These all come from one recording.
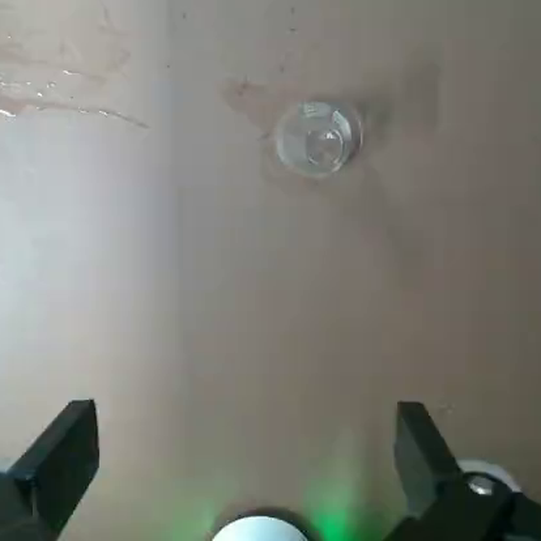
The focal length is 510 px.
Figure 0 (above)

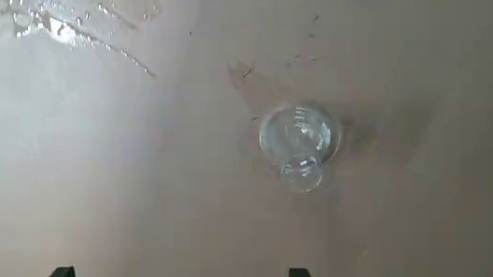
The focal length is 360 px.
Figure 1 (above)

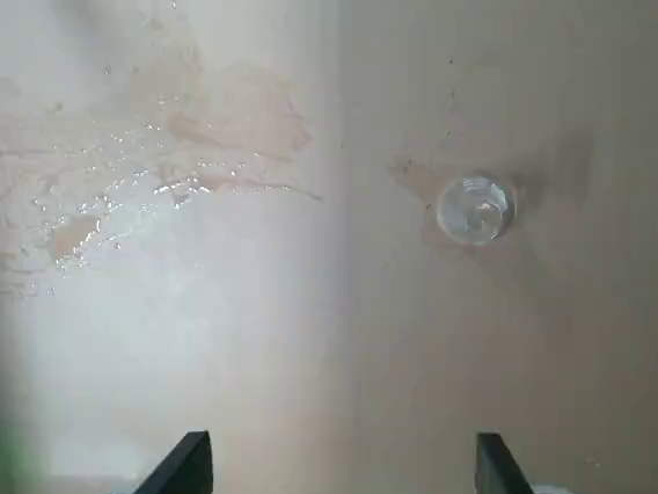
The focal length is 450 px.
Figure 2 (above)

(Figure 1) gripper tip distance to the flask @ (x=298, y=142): 32.4 centimeters
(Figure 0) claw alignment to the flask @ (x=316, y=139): right 5.0 centimeters; up 10.7 centimeters
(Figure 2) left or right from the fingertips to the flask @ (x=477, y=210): right
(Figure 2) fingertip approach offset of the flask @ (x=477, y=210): 41.4 centimeters
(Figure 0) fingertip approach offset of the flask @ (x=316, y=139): 43.2 centimeters
